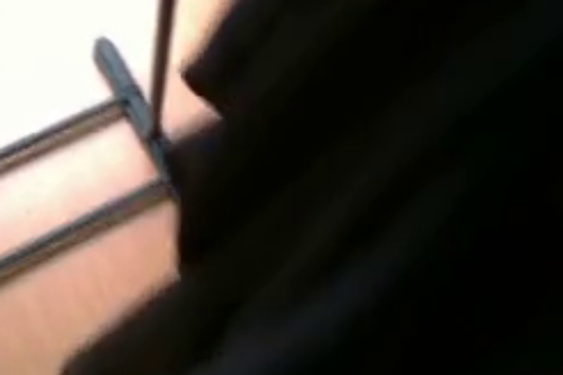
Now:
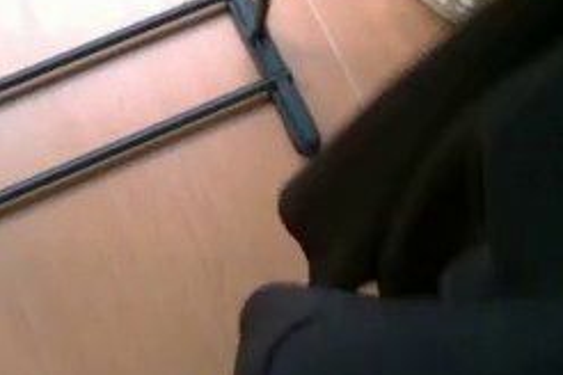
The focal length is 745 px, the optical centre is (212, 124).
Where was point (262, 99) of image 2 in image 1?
[160, 195]
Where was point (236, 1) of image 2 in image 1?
[132, 105]
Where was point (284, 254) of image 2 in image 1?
hidden
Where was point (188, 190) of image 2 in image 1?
[97, 287]
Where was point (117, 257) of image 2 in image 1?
[31, 359]
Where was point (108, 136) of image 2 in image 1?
[16, 241]
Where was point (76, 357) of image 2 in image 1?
out of view
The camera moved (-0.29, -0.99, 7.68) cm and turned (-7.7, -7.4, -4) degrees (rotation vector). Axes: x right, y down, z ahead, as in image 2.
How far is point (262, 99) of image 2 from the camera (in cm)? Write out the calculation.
Same point in image 1: (160, 195)
Lens distortion: small
With the camera's turn undone = (160, 195) rotated by (7.7, 7.4, 4) degrees = (255, 94)
Parallax in x = 255 - 262 = -7 px, too small to triangulate
Estimated depth ≈ 107.0 cm
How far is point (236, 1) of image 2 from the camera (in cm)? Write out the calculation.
Same point in image 1: (132, 105)
Lens distortion: small
With the camera's turn undone = (132, 105) rotated by (7.7, 7.4, 4) degrees = (233, 2)
Parallax in x = 233 - 236 = -3 px, too small to triangulate
Estimated depth ≈ 109.1 cm
